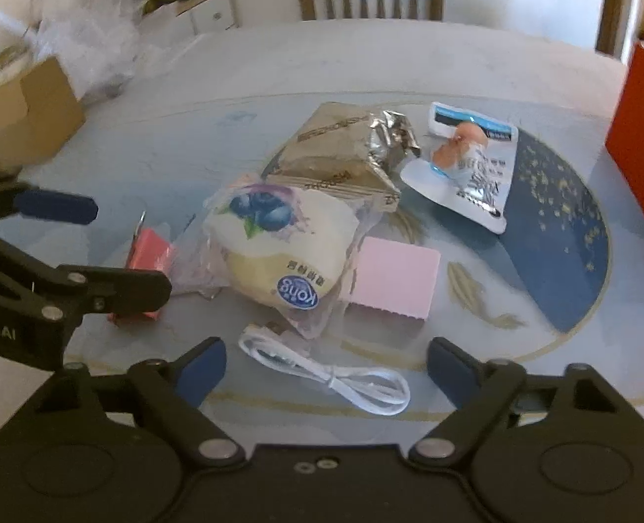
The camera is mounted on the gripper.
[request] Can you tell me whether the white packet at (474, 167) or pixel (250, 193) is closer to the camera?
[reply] The closer one is pixel (250, 193).
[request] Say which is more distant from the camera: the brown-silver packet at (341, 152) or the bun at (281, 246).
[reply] The brown-silver packet is more distant.
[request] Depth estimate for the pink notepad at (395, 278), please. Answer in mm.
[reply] Roughly 176mm from the viewpoint.
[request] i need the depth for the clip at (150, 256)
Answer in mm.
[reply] The depth is 192mm.
